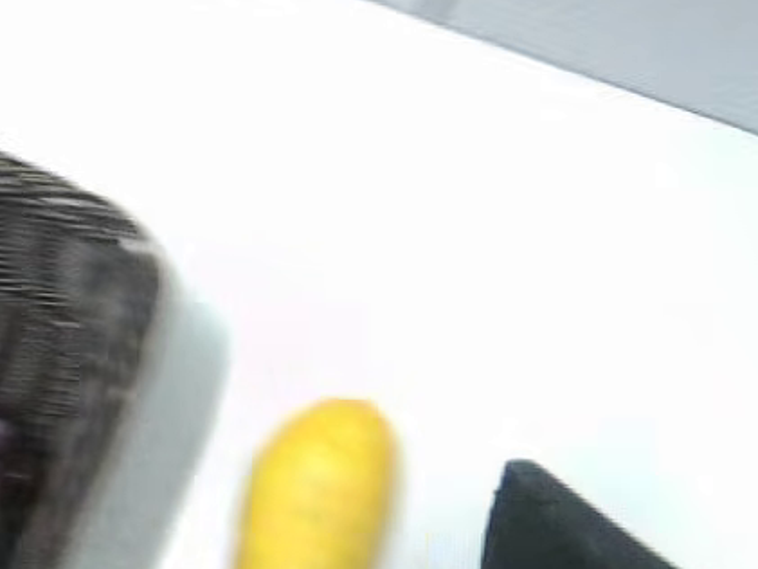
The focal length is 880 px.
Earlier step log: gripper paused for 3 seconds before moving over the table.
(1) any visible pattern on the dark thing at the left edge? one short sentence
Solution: Yes, it has fine light streaks or lines across its dark surface, mostly near the top.
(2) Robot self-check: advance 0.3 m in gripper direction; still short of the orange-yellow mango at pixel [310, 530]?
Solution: no
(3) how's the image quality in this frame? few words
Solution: blurry and overexposed
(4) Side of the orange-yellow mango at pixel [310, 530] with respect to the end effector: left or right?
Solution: right
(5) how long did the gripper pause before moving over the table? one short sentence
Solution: The gripper paused for 3 seconds.
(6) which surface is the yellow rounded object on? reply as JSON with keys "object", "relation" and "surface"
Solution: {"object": "yellow rounded object", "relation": "on", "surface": "white surface"}
